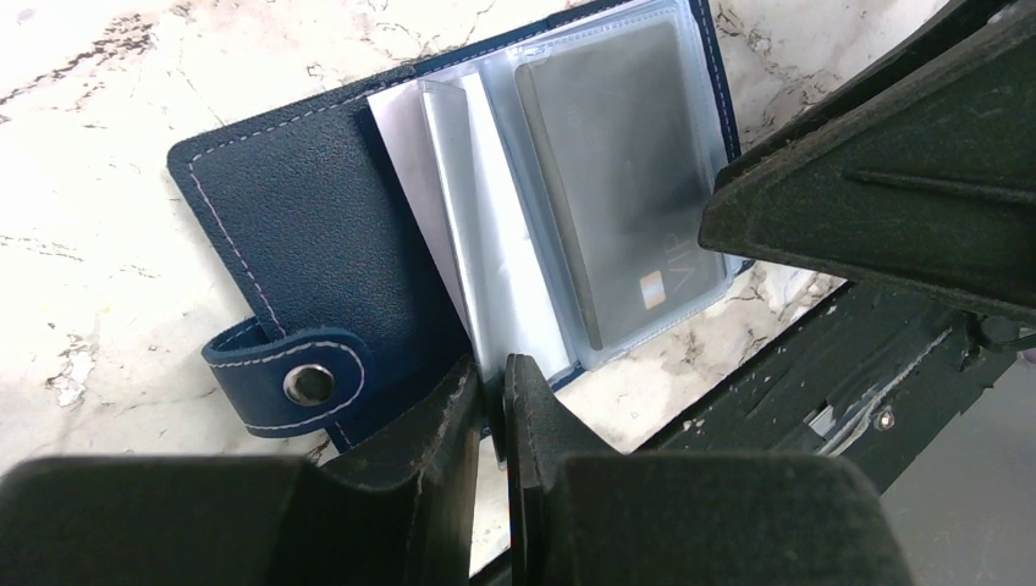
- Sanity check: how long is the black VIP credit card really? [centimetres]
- 8.4 centimeters
